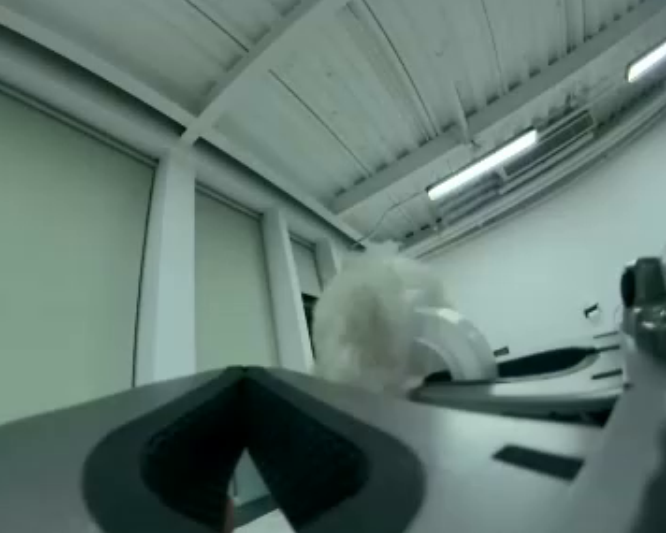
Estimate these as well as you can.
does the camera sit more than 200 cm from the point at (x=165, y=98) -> No.
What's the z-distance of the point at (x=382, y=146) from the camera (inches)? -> 90.6 in from the camera.
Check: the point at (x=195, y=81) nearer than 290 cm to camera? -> Yes.
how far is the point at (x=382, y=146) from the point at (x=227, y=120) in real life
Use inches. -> That's roughly 51.3 in.
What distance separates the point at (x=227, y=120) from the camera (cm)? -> The camera is 162.4 cm from the point at (x=227, y=120).
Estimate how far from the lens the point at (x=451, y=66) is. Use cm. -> Depth: 177.0 cm.
